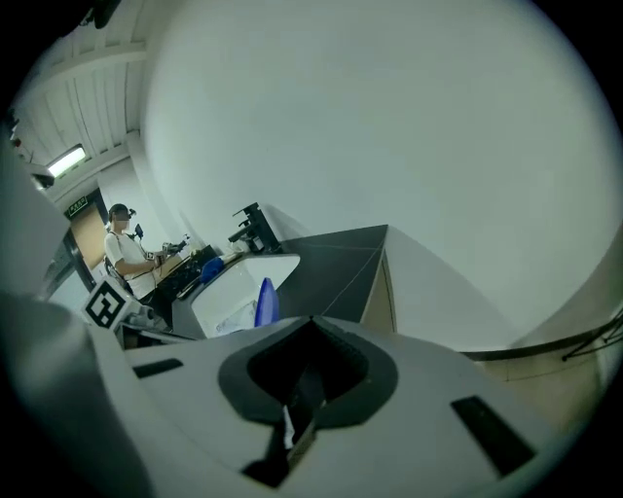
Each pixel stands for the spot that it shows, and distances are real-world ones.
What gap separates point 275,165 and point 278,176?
0.033 m

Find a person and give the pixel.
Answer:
(128,247)

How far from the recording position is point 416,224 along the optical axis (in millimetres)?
290

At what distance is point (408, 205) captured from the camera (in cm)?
28.0

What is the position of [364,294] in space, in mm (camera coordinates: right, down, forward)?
(70, 64, 184)

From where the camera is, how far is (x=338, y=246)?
0.337 m

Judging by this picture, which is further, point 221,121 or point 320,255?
point 221,121

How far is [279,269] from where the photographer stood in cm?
46.9

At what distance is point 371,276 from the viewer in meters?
0.207

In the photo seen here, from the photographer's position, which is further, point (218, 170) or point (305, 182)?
point (218, 170)

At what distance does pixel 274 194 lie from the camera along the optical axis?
459 millimetres

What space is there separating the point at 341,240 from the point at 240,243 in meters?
0.481

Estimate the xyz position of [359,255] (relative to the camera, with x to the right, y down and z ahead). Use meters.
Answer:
(0.090, 0.017, 0.269)

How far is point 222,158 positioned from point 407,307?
2.903ft

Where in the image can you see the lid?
(265, 302)

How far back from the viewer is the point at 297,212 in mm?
452

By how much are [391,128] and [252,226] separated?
469mm

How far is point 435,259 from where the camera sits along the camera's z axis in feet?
0.987
